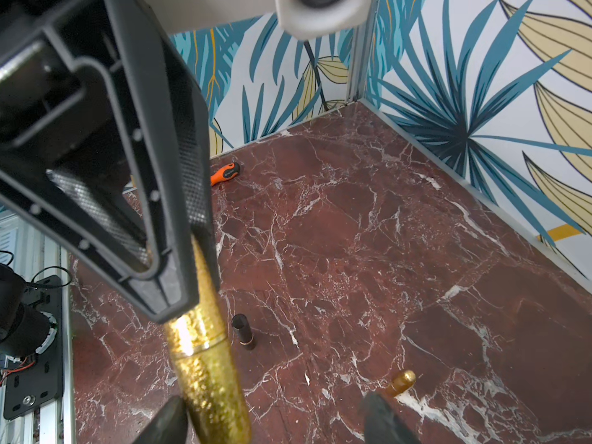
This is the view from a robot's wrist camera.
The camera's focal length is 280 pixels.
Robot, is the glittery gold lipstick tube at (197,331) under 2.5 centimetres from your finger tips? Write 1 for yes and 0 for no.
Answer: 0
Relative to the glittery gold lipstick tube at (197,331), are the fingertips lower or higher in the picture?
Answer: lower
